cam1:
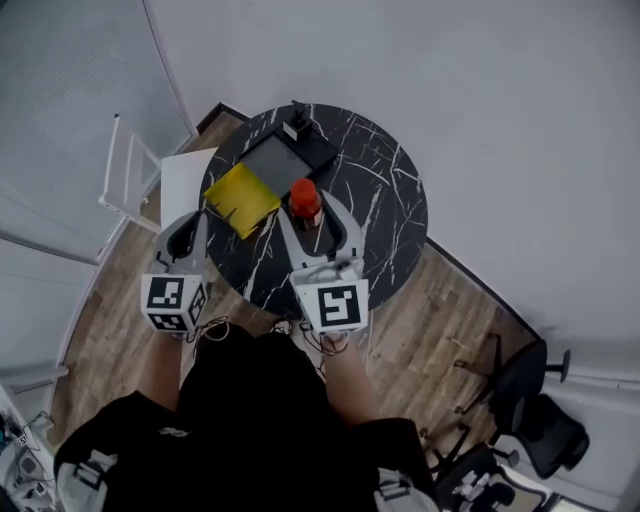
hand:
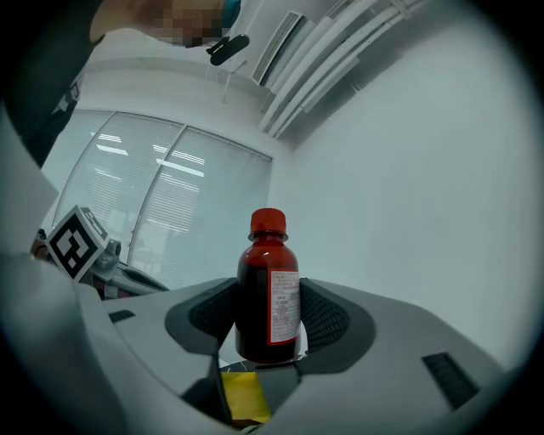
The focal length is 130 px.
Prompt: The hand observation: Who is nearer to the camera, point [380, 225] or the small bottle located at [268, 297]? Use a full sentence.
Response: Comparing how far point [380, 225] and the small bottle located at [268, 297] are from the camera, the nearer is the small bottle located at [268, 297].

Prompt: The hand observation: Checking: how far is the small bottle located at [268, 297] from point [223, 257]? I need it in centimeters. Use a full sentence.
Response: The distance separating the small bottle located at [268, 297] and point [223, 257] is roughly 107.5 centimeters.

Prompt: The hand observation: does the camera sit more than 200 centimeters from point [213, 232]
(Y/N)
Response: N.

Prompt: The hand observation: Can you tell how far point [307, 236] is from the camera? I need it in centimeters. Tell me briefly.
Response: Point [307, 236] lies at roughly 104.5 centimeters from the camera.

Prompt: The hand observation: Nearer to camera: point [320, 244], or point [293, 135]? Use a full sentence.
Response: For point [320, 244] versus point [293, 135], closer to the camera is point [320, 244].

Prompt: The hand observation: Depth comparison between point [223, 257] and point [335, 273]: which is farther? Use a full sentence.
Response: Of point [223, 257] and point [335, 273], the camera is farther from point [223, 257].

